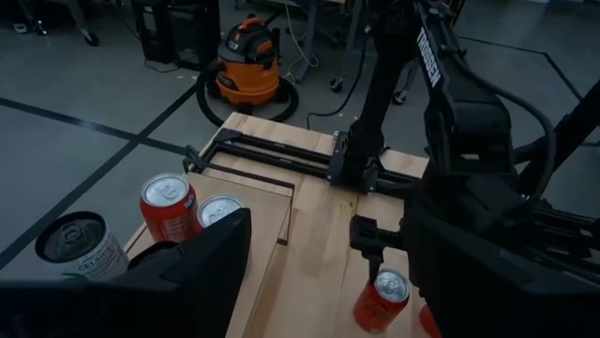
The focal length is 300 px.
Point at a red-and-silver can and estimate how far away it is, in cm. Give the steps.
Pixel: (167, 201)
Opposite edges: (141, 207), (197, 207)
Size in the image = 197 - 141 = 56 px
True size ~ 6.1 cm
Distance from the camera = focal length * true size / size in the image = 300 * 6.1 / 56 = 32.7 cm
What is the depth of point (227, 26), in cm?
346.5
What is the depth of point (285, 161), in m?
0.800
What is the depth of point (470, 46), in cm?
403.3
